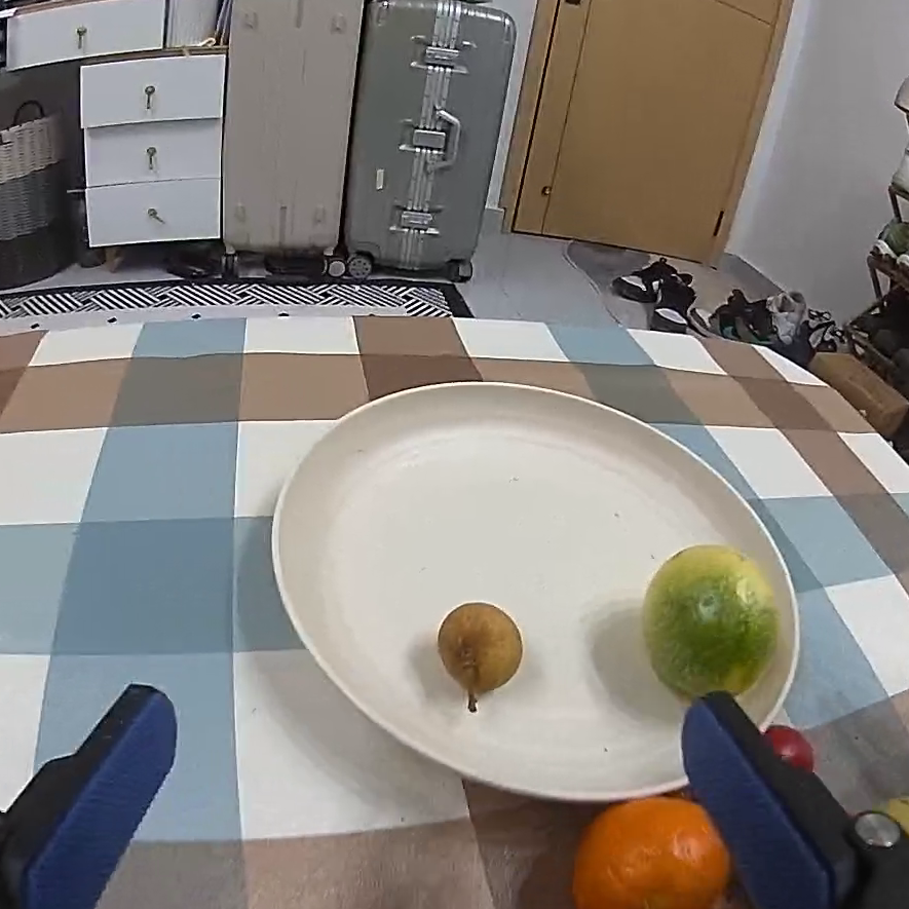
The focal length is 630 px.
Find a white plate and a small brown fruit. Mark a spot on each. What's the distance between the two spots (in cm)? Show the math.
White plate: pixel (507, 445), depth ≈ 29.2 cm
Small brown fruit: pixel (479, 645), depth ≈ 18.4 cm
Offset across the image ≈ 7.4 cm
Depth offset = 29.2 - 18.4 = 10.8 cm
Total distance = √(offset across the image² + depth offset²) = √(7.4² + 10.8²) = 13.1 cm
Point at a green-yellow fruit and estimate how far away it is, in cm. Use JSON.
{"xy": [710, 621], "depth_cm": 17.7}
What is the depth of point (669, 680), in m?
0.19
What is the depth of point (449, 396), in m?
0.29
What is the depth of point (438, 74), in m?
1.22
